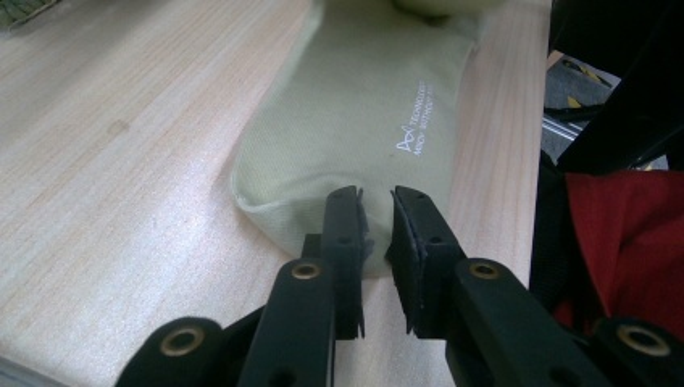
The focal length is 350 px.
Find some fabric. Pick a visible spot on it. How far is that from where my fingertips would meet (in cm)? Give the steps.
Where the fingertips would meet: at (372, 216), depth ≈ 11.4 cm
Fabric: at (352, 126), depth ≈ 11.9 cm
Ahead = object depth - fingertip depth = 11.9 - 11.4 = 0.5 cm
Right of the fingertips ≈ -0.6 cm
Down from the fingertips ≈ -3.0 cm
Total distance = sqrt(ahead^2 + right^2 + down^2) = sqrt(0.5^2 + (-0.6)^2 + (-3.0)^2) = 3.1 cm
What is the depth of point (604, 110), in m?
0.36
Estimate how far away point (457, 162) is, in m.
0.14
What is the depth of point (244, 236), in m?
0.11
